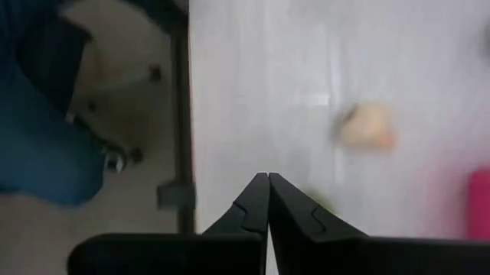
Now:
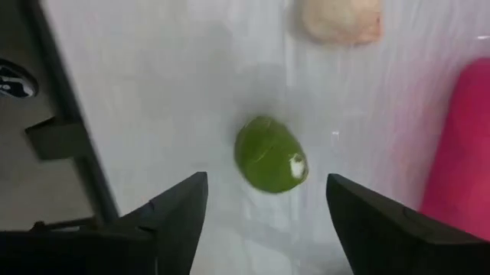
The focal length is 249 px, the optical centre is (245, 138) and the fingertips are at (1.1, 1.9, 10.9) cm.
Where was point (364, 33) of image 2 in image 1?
[381, 144]
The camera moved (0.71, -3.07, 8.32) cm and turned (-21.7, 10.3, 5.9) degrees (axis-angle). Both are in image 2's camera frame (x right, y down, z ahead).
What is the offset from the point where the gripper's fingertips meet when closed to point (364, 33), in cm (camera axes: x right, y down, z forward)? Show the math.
Same point in image 1: (381, 144)
Lens distortion: small
Corrected for the turn = (381, 144) rotated by (21.7, -10.3, -5.9) degrees = (330, 37)
Parallax in x = 330 − 364 = -34 px
Pixels from centre = 330 − 245 = 85 px
Depth = (focal length × move right − pixels from centre × move ahead) ÷ parallax = (249 × 0.71 − 85 × 8.32) ÷ (-34) = (176.79 − 707.2) ÷ (-34) = -530.41 ÷ (-34) = 15.6 cm
Right of the camera ≈ 7.6 cm
Down from the camera ≈ -6.7 cm
From the fingertips = (right, down, depth) − fingertips = (7.6, -6.7, 15.6) − (1.1, 1.9, 10.9) = (6.5, -8.6, 4.7) cm
Between the fingers? no
